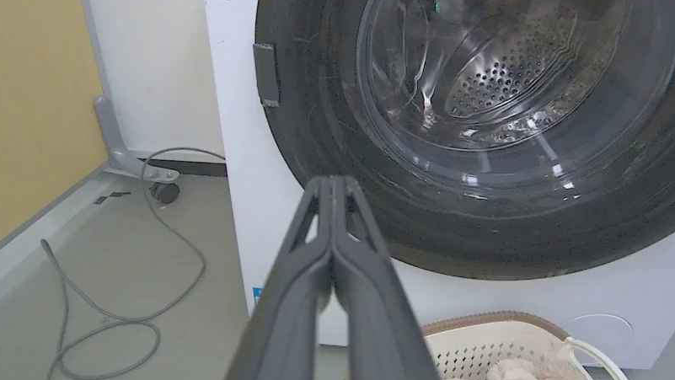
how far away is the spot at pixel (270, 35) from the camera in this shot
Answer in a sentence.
The range from the camera to the spot at pixel (270, 35) is 380 mm.
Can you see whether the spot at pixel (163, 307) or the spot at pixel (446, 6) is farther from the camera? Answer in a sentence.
Ranking the spot at pixel (163, 307) and the spot at pixel (446, 6) by depth, the farther comes out as the spot at pixel (163, 307).
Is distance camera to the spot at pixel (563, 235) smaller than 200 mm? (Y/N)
N.
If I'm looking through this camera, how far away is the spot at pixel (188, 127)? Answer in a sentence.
The spot at pixel (188, 127) is at a depth of 1072 mm.
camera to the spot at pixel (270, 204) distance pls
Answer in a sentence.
The depth at the spot at pixel (270, 204) is 521 mm.
